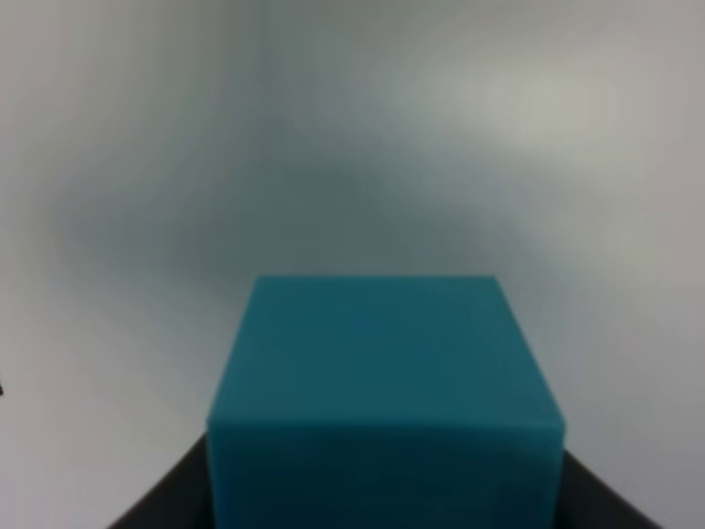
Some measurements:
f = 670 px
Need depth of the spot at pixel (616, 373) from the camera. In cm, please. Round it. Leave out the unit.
22
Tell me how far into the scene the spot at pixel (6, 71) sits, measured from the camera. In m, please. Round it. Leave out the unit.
0.20
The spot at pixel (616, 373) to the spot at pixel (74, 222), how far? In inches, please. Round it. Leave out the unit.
7
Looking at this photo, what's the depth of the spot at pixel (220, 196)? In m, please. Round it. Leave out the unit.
0.21
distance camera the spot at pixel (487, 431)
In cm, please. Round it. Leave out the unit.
9
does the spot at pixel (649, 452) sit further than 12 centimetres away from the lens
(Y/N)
Y
